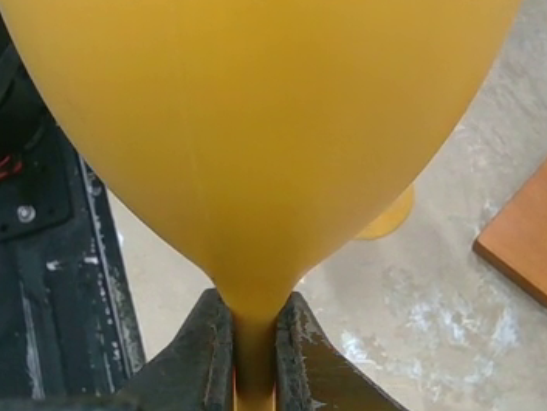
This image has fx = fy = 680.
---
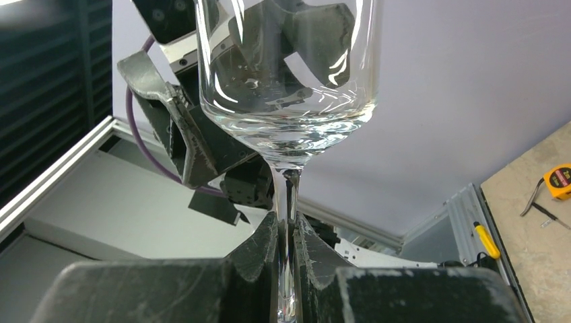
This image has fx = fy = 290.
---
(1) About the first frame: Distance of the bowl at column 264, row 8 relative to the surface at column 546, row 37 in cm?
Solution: About 53.3 cm
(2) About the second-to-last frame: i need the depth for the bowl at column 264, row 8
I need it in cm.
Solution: About 6.8 cm
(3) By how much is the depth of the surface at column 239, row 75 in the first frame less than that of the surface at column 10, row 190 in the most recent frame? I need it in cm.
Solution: 229.2 cm
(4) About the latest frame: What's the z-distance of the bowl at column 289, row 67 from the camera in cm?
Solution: About 9.7 cm
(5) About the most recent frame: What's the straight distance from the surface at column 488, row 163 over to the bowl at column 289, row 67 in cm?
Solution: About 74.4 cm
